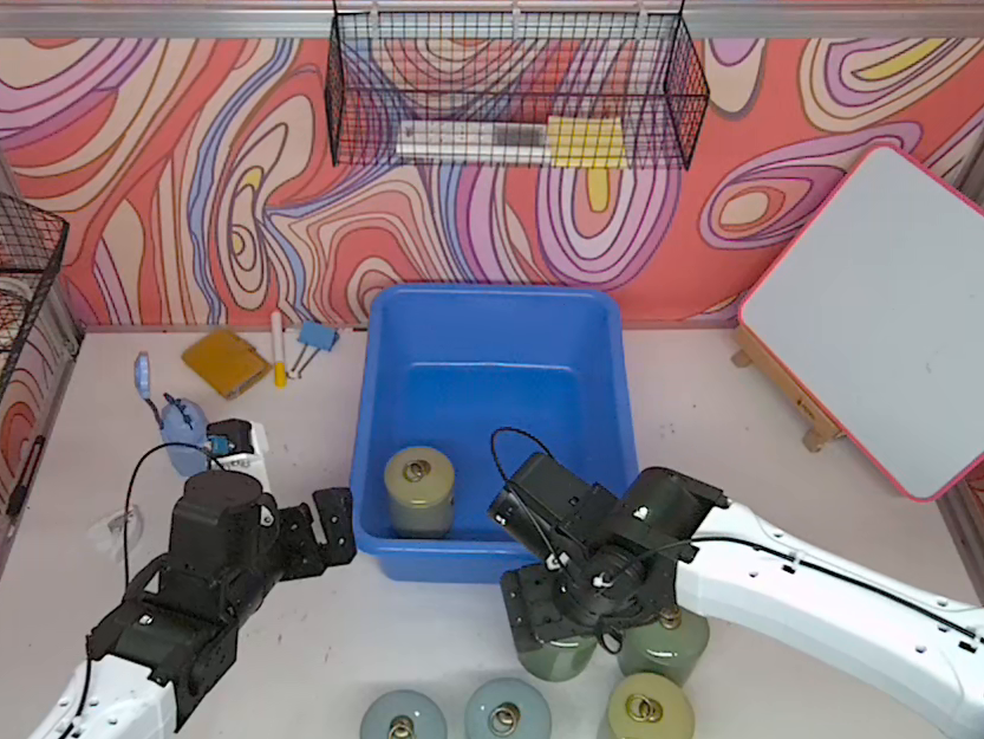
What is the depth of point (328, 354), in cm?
120.2
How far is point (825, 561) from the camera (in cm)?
50.8
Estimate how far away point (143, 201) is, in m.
1.107
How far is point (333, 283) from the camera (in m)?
1.206
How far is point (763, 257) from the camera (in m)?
1.156
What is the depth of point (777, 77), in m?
0.989
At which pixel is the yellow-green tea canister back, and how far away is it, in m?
(647, 723), 0.786 m
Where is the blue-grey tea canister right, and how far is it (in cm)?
(507, 719), 78.2 cm
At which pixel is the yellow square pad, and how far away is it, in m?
(225, 358), 1.178 m
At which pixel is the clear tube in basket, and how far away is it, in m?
(517, 138), 0.826 m
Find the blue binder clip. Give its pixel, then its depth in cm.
(319, 338), 120.7 cm
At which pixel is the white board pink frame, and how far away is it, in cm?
(931, 347), 97.3 cm
